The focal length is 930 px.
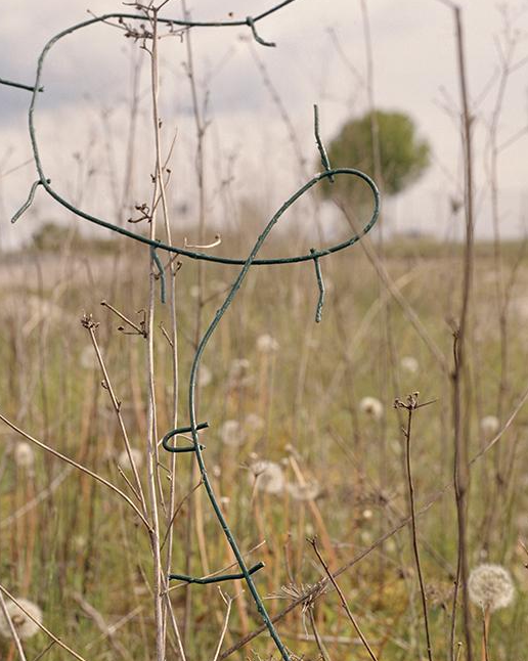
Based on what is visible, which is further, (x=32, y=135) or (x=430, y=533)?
(x=430, y=533)

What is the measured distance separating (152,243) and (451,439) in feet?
7.93

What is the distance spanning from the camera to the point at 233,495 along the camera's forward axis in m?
2.27

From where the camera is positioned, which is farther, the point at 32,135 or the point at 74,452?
the point at 74,452

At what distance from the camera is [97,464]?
8.14ft

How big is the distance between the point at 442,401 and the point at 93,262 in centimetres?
243

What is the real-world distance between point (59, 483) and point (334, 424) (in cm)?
161

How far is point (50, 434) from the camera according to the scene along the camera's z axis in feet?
8.23

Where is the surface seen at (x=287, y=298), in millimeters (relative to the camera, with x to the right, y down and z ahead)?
(102, -144, 4200)

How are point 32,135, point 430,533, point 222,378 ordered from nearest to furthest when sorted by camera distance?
point 32,135 → point 430,533 → point 222,378

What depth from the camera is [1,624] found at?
1.44m

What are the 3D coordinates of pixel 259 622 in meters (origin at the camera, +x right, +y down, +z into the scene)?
(-0.01, 0.65, 2.04)

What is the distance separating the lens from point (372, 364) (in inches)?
151

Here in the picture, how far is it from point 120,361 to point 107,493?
1.45ft

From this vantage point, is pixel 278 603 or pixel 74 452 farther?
pixel 74 452

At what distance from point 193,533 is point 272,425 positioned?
2.93ft

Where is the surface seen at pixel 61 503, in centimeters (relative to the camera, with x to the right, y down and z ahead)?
(-52, 44, 235)

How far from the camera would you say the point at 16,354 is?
2388 mm

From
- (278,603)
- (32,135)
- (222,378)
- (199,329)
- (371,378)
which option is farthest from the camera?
(371,378)

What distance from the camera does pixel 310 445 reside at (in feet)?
10.3

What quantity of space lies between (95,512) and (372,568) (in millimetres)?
744

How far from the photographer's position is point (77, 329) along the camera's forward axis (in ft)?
11.2

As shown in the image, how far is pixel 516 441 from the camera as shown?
6.50 ft
